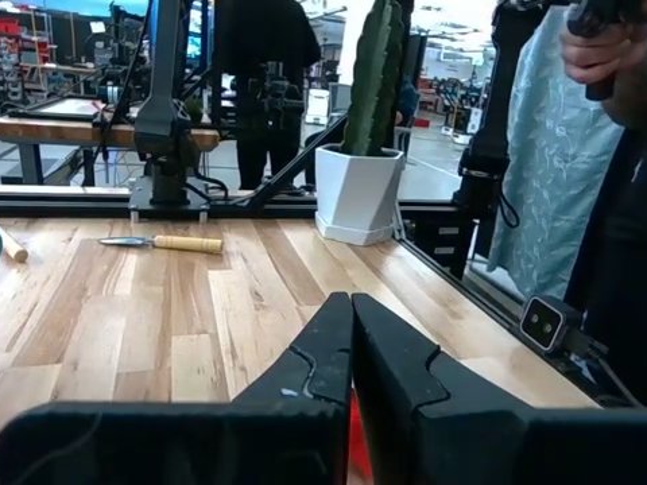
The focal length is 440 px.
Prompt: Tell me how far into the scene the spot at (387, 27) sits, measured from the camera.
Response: 0.603 m

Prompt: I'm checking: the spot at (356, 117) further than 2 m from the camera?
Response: no

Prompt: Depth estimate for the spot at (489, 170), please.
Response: 0.898 m

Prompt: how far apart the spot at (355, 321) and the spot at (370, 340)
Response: 0.008 m

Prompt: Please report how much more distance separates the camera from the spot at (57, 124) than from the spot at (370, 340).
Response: 1.511 m

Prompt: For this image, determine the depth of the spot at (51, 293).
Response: 0.465 m

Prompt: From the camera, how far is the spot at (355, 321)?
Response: 0.088 m

